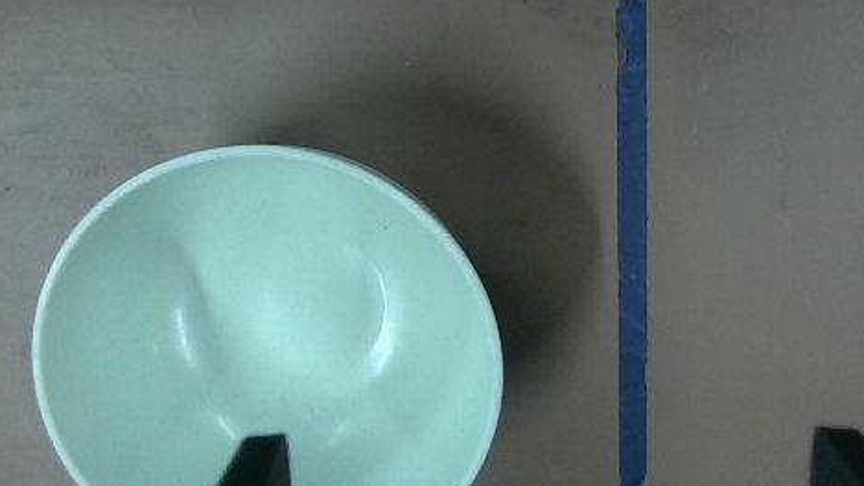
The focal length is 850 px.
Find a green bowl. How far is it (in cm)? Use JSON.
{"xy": [251, 289], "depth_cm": 29.0}
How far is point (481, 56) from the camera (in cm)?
27.8
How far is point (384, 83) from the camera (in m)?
0.280
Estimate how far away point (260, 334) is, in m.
0.294
